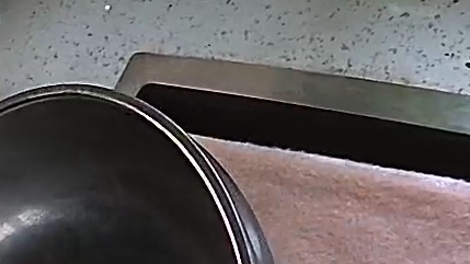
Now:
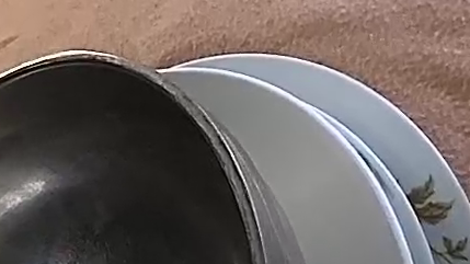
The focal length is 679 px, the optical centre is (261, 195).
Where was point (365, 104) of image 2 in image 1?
out of view
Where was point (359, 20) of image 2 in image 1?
out of view
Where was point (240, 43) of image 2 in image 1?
out of view
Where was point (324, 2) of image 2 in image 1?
out of view
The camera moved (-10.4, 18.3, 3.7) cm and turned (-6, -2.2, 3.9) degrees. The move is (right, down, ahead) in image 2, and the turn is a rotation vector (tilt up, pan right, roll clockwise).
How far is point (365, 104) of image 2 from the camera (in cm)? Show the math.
Same point in image 1: out of view, so can't triangulate
Estimated depth ≈ 20.2 cm
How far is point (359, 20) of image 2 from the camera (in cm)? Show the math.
Same point in image 1: out of view, so can't triangulate
Estimated depth ≈ 23.8 cm
